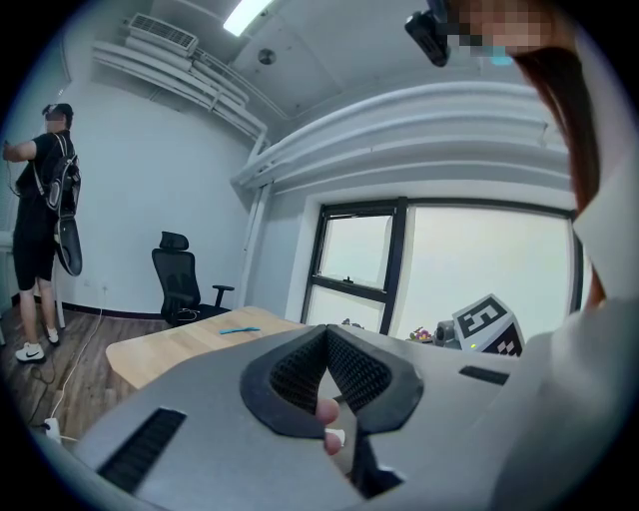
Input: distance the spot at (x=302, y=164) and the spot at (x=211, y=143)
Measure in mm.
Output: It comes to 1449 mm.
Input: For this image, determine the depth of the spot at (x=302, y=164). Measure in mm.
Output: 1274 mm.
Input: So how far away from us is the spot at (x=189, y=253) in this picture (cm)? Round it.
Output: Estimated at 130 cm.
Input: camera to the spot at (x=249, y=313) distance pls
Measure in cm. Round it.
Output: 75 cm from the camera.
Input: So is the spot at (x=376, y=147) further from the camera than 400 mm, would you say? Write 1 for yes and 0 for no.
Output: 1
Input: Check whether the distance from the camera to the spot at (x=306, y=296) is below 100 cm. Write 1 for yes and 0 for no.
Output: 0
